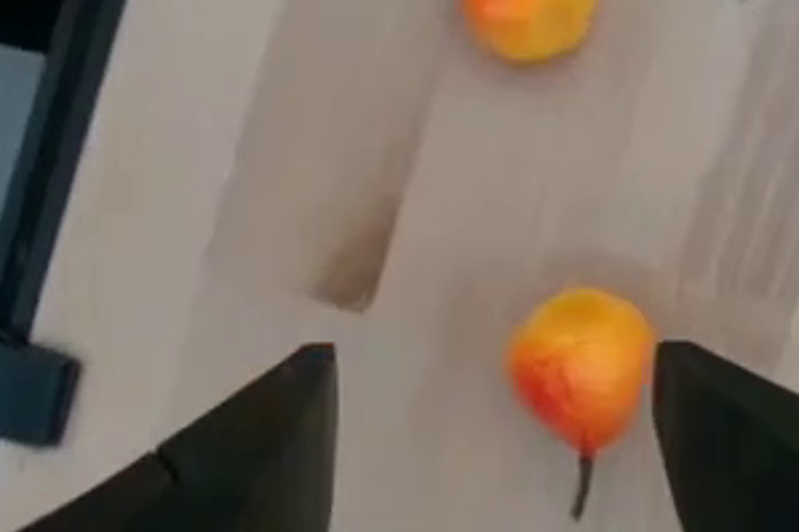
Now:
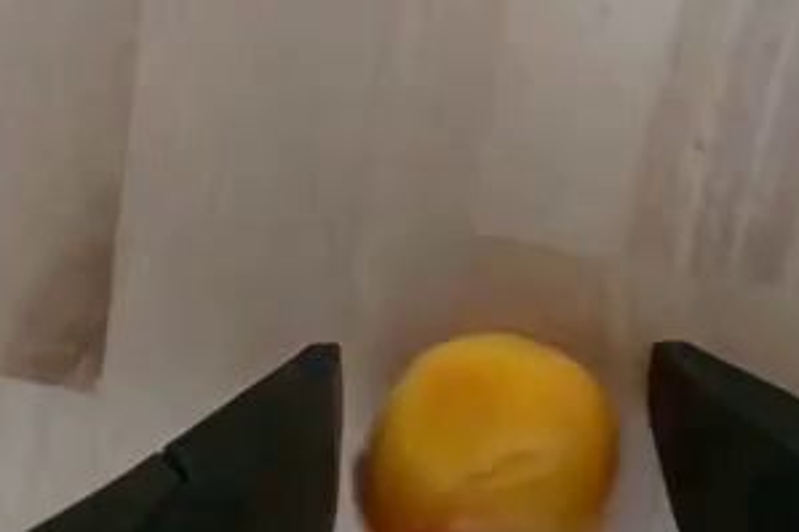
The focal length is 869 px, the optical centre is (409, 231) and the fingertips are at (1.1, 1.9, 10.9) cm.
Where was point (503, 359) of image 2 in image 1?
[604, 299]
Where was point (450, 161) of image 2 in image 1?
[585, 208]
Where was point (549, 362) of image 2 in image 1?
[624, 305]
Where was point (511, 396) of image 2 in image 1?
[606, 313]
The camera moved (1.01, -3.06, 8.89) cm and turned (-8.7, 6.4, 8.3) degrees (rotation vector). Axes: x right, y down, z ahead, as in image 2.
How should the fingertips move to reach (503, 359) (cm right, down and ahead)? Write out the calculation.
Match in image 1: (604, 299)
Lens distortion: small
With the camera's turn undone = (604, 299) rotated by (8.7, -6.4, -8.3) degrees = (503, 146)
Shift in y = 146 − 359 = -213 px
Pixels from centre = 146 − 231 = -85 px
Depth = (focal length × move down − pixels from centre × move ahead) / shift = (869 × (-3.06) − (-85) × 8.89) / (-213) = (-2659.14 − (-755.65)) / (-213) = -1903.49 / (-213) = 8.9 cm
Right of the camera = (x − centre x) × depth / focal length = (503 − 409) × 8.9 / 869 = 1.0 cm
Down from the camera = (y − centre y) × depth / focal length = (359 − 231) × 8.9 / 869 = 1.3 cm
Offset = (right, down, depth) − fingertips = (1.0, 1.3, 8.9) − (1.1, 1.9, 10.9) = (-0.1, -0.6, -2.0) cm
Between the fingers? maybe
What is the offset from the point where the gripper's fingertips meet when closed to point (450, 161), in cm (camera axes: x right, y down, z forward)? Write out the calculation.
Match in image 1: (585, 208)
Lens distortion: small
With the camera's turn undone = (585, 208) rotated by (8.7, -6.4, -8.3) degrees = (473, 58)
Shift in y = 58 − 161 = -103 px
Pixels from centre = 58 − 231 = -173 px
Depth = (focal length × move down − pixels from centre × move ahead) / shift = (869 × (-3.06) − (-173) × 8.89) / (-103) = (-2659.14 − (-1537.97)) / (-103) = -1121.17 / (-103) = 10.9 cm
Right of the camera = (x − centre x) × depth / focal length = (450 − 409) × 10.9 / 869 = 0.5 cm
Down from the camera = (y − centre y) × depth / focal length = (161 − 231) × 10.9 / 869 = -0.9 cm
Offset = (right, down, depth) − fingertips = (0.5, -0.9, 10.9) − (1.1, 1.9, 10.9) = (-0.6, -2.8, 0.0) cm
Between the fingers? no
